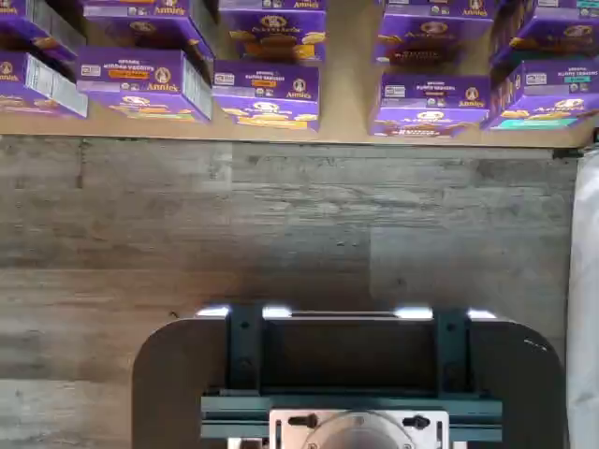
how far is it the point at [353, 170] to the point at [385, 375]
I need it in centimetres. 42.8 cm
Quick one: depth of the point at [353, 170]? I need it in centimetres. 99.4 cm
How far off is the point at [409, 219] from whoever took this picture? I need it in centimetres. 99.2 cm
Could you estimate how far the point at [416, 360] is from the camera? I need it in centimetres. 67.0 cm
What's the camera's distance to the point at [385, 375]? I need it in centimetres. 67.1 cm
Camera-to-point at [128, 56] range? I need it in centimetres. 73.0 cm
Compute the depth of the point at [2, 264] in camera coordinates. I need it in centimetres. 101.8 cm
